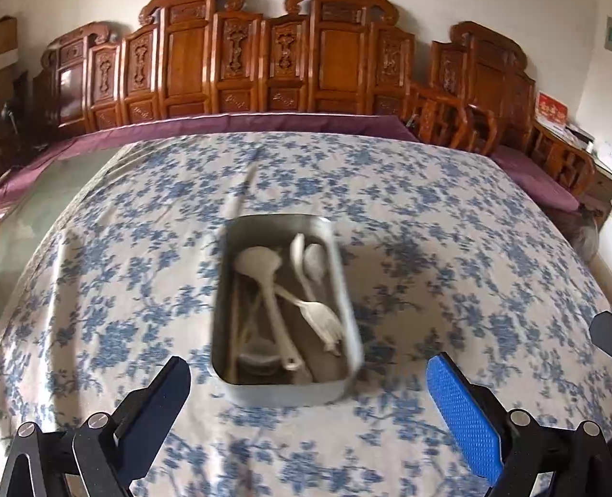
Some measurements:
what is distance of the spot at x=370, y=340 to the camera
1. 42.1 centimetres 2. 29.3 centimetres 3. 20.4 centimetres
2
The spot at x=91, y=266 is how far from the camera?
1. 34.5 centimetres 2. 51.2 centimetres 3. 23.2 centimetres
1
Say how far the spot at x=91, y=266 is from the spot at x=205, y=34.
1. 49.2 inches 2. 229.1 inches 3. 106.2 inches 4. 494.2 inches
1
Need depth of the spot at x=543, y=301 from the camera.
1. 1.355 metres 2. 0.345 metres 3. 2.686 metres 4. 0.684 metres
2
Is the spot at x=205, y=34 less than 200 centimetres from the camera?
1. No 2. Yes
2
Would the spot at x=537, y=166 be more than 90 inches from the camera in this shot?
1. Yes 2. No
2
